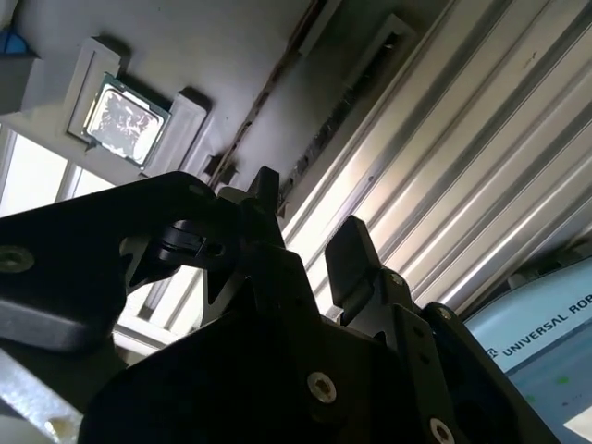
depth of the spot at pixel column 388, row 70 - 0.168 m
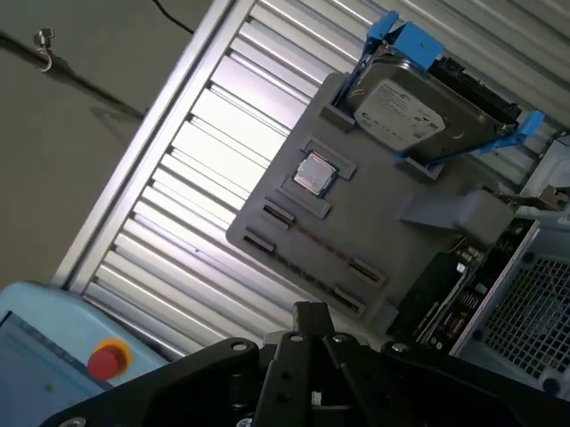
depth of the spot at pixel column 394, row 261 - 0.367 m
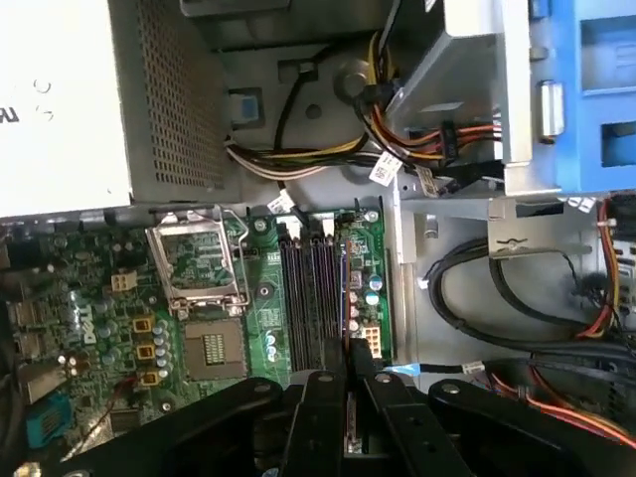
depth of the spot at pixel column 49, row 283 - 0.260 m
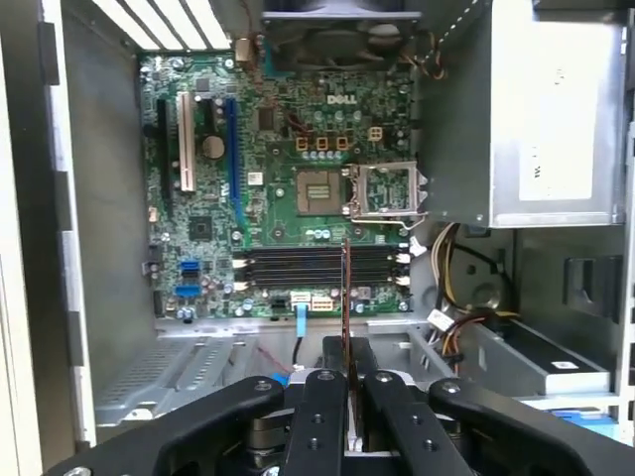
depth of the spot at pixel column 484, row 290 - 0.394 m
